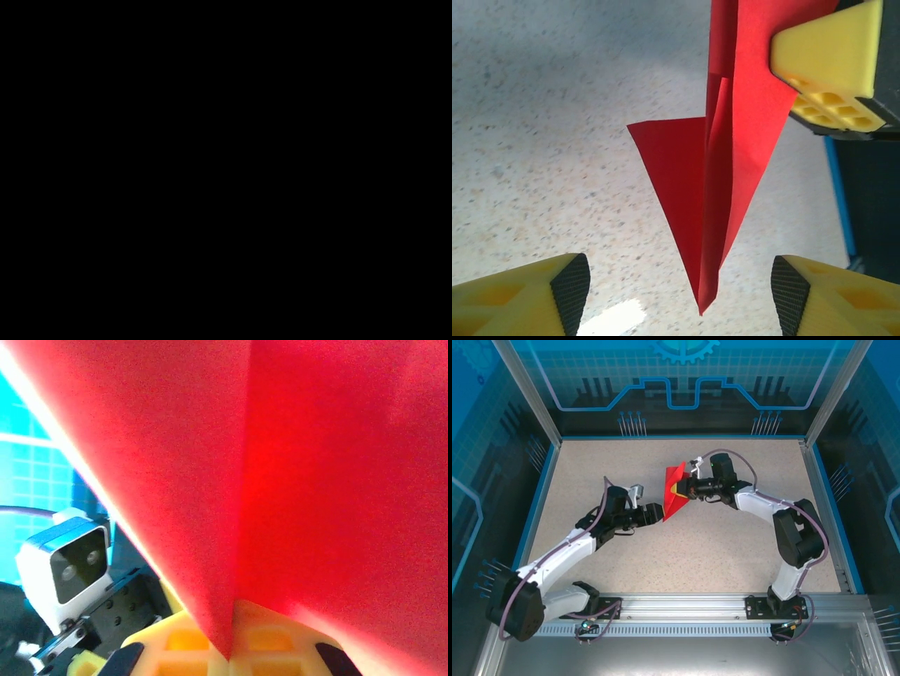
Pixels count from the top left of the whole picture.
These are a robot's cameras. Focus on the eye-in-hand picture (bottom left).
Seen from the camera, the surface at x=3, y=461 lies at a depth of 0.52 meters.
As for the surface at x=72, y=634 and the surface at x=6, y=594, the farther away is the surface at x=6, y=594.
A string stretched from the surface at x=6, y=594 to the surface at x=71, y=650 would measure 0.10 meters.
